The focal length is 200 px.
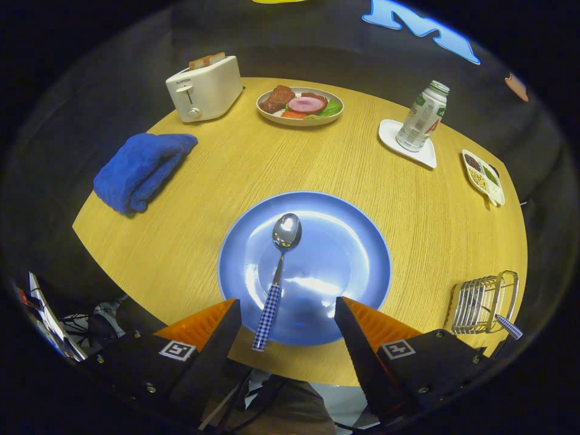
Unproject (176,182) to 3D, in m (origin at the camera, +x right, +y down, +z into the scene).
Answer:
(-0.204, -0.074, 0.303)

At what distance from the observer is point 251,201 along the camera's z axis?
0.276m

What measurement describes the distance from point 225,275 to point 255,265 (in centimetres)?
3.9

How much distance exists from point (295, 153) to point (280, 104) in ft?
0.570

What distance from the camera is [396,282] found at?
21.6 cm

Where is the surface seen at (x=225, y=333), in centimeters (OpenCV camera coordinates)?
(-4.2, 8.6, 9.8)

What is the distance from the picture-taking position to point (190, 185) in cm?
29.7

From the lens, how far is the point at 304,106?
1.183 feet

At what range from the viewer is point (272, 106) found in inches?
14.45

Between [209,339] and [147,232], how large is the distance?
0.852ft

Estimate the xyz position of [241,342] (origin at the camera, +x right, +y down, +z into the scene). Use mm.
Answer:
(-59, 171, 180)

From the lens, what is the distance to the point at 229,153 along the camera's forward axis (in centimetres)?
33.3

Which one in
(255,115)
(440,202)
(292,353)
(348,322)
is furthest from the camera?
(255,115)

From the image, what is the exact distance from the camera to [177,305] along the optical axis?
19.6cm

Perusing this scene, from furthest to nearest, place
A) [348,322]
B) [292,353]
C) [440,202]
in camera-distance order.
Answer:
[440,202] → [292,353] → [348,322]

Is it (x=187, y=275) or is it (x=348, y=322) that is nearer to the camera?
(x=348, y=322)

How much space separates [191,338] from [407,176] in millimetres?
393

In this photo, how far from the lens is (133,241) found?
24.3cm

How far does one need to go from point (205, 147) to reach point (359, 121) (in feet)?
1.150

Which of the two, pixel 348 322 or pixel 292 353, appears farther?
pixel 292 353

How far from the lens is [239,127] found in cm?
37.1

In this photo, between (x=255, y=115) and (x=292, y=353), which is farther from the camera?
(x=255, y=115)

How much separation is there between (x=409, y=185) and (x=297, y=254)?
9.68 inches
